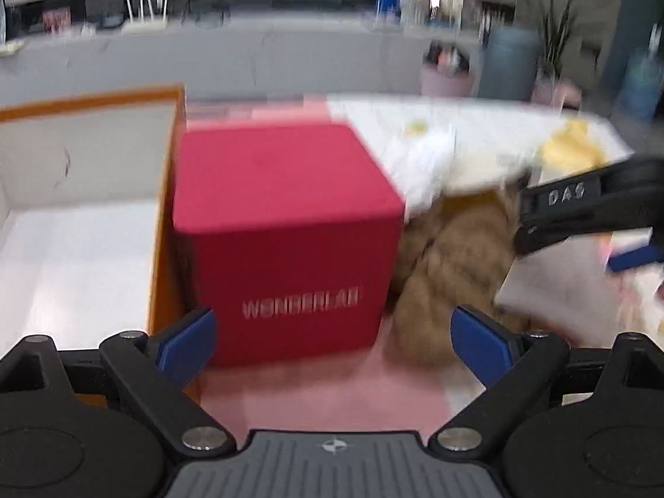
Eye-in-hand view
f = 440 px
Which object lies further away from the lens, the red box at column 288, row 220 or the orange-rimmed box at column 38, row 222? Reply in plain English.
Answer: Given the red box at column 288, row 220 and the orange-rimmed box at column 38, row 222, the farther one from the lens is the orange-rimmed box.
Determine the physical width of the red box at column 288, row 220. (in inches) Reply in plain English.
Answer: The red box at column 288, row 220 has a width of 4.3 inches.
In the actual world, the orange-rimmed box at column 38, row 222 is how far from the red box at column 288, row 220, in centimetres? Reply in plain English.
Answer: The segment joining the orange-rimmed box at column 38, row 222 and the red box at column 288, row 220 has a length of 30.6 centimetres.
